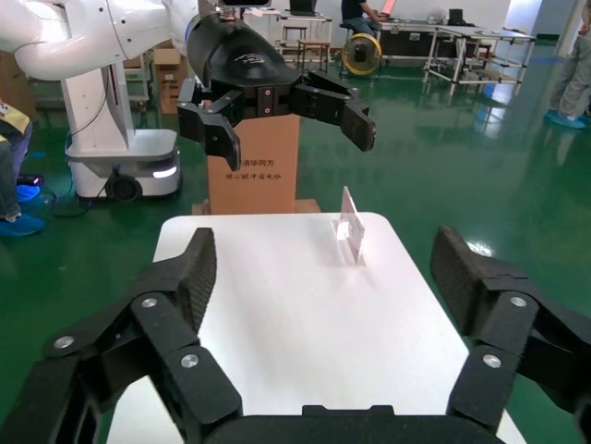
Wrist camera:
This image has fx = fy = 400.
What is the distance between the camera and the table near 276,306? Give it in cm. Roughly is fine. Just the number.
63
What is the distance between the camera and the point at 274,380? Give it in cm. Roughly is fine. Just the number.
53
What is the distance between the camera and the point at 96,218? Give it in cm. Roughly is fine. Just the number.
219
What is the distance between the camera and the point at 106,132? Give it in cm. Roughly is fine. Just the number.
223
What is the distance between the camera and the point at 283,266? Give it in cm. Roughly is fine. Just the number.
71
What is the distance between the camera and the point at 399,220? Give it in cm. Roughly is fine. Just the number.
237
